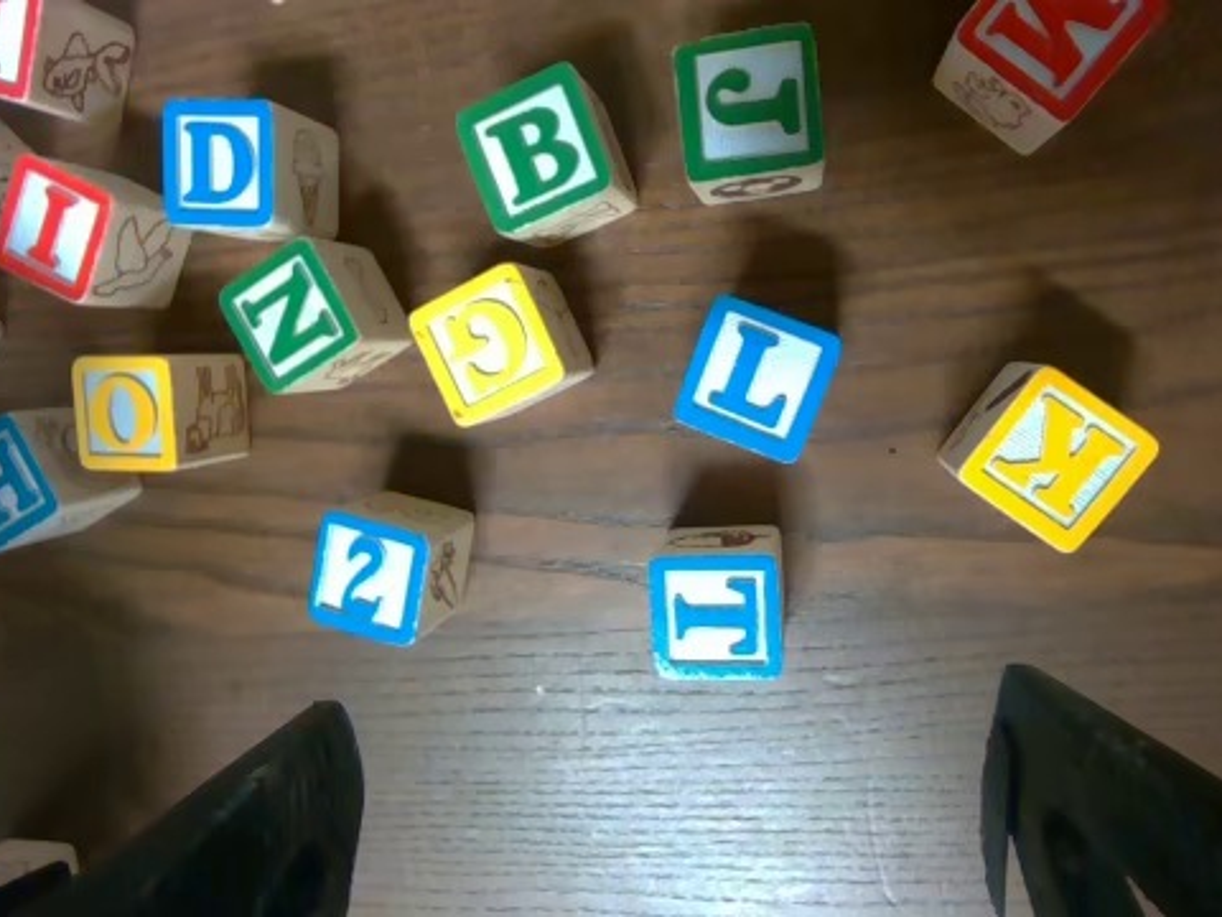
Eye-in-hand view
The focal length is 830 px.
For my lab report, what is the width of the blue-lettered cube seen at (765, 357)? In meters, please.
0.029 m
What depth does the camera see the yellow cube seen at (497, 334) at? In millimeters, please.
192 mm
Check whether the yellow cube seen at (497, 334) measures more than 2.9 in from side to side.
Nope
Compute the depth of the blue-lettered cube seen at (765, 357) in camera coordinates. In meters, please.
0.182 m
